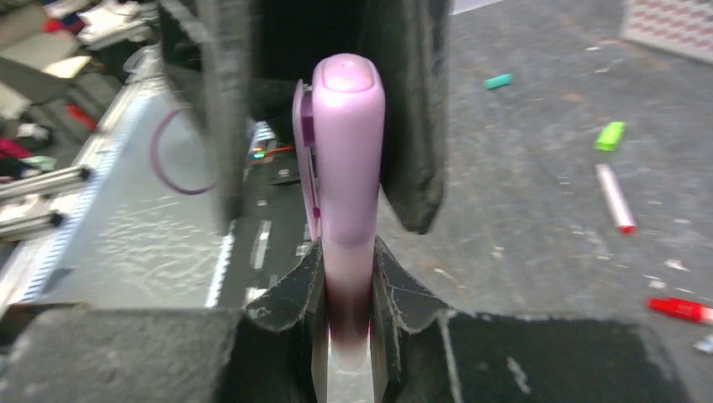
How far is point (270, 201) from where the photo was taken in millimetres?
511

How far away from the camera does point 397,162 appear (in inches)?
3.32

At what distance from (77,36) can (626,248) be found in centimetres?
166.3

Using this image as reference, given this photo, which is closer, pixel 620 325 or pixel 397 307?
pixel 620 325

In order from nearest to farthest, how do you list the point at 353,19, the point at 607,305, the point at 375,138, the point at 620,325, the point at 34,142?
the point at 620,325
the point at 375,138
the point at 353,19
the point at 607,305
the point at 34,142

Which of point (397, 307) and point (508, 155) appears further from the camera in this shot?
point (508, 155)

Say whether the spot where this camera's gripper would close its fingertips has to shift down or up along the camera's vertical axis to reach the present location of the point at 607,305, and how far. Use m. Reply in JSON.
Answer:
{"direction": "down", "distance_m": 0.071}

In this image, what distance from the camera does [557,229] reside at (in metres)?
0.359

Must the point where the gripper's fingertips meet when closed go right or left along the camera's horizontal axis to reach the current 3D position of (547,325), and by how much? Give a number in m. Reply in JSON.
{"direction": "right", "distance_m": 0.020}

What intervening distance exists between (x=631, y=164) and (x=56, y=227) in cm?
87.6

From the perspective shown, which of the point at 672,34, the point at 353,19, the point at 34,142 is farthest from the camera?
the point at 34,142

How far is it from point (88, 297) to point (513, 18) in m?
0.771

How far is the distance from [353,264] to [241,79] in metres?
0.053

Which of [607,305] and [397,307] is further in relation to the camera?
[607,305]

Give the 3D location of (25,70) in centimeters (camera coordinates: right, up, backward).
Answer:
(-199.6, 80.6, -218.9)

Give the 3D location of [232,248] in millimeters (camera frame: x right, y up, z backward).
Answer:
(-163, -62, -485)

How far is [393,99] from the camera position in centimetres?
8.5

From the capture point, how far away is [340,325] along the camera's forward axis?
0.363ft

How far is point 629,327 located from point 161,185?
2.271 ft

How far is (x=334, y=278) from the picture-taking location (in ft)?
0.329

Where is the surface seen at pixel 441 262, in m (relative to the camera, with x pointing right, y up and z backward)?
(0.091, -0.062, -0.380)

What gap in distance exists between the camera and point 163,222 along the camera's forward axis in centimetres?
56.5

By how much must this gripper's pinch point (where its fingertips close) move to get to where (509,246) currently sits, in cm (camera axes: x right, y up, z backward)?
(15.7, -2.7, -21.6)

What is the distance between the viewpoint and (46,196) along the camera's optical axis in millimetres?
735

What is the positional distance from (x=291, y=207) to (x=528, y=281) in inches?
11.82

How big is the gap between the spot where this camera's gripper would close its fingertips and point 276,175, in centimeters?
40.3

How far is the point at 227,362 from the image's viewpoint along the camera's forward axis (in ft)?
0.110
